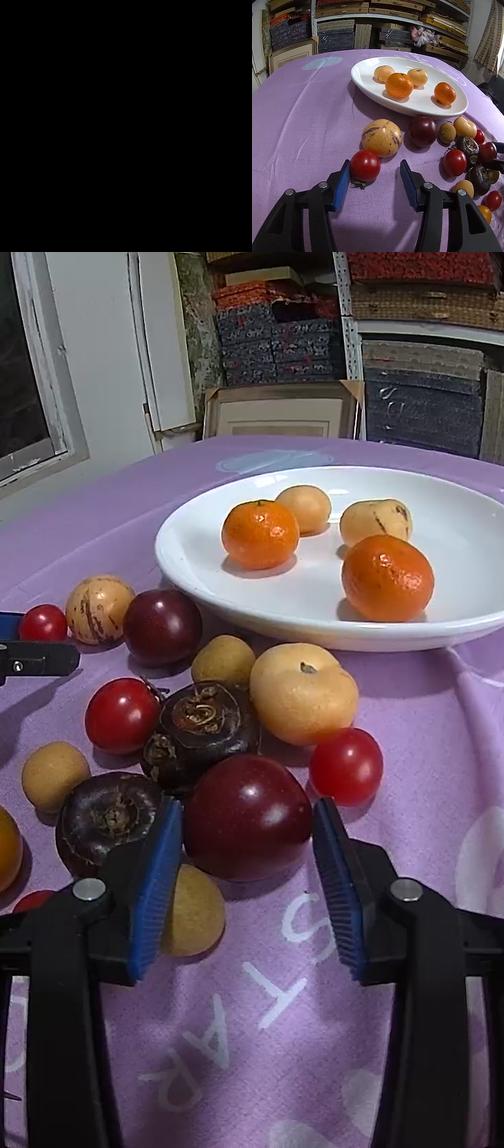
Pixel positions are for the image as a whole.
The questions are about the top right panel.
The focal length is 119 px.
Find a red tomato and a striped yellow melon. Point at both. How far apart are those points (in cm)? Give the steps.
Red tomato: at (364, 165), depth ≈ 10.4 cm
Striped yellow melon: at (381, 138), depth ≈ 12.0 cm
Gap in the image plane ≈ 2.9 cm
Depth gap = 12.0 - 10.4 = 1.6 cm
Distance = √(gap in the image plane² + depth gap²) = √(2.9² + 1.6²) = 3.3 cm
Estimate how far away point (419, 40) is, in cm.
93.9
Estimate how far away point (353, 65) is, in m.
0.334
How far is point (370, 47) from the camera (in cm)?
114.2
